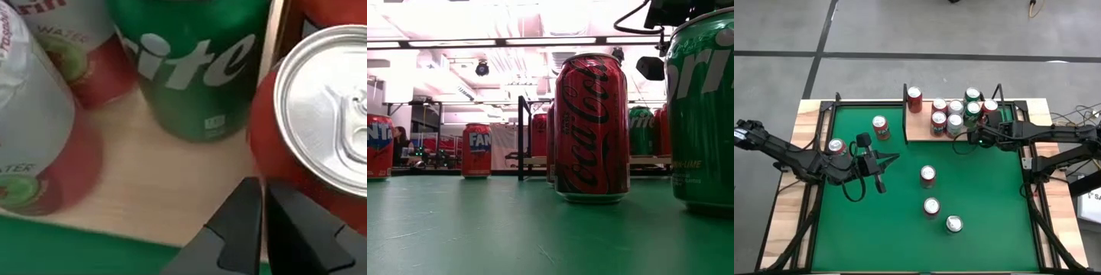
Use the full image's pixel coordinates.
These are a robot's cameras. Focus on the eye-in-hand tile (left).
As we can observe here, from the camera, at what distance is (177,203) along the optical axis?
21.9 centimetres

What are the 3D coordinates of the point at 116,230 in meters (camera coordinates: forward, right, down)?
(0.217, -0.035, 0.051)

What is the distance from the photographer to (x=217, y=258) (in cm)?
6.2

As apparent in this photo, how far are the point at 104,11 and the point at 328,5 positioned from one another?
99 millimetres

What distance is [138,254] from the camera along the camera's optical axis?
255 mm

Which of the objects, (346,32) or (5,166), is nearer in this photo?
(346,32)

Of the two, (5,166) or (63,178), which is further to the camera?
(63,178)

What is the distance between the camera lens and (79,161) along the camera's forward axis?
18.9 cm

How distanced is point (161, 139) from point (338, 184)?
148 millimetres

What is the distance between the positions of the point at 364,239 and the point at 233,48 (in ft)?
0.30

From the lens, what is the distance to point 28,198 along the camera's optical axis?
0.603ft

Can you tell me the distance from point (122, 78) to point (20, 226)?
0.412 feet

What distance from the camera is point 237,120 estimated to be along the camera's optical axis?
0.21m

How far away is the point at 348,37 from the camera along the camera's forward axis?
0.369 feet

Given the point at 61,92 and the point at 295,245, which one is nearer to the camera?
the point at 295,245

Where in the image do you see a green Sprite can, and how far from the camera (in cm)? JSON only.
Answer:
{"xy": [194, 20], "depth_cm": 12.7}

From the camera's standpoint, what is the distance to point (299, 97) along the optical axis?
0.352 ft

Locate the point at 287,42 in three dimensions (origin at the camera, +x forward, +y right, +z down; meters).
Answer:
(0.165, 0.046, -0.042)
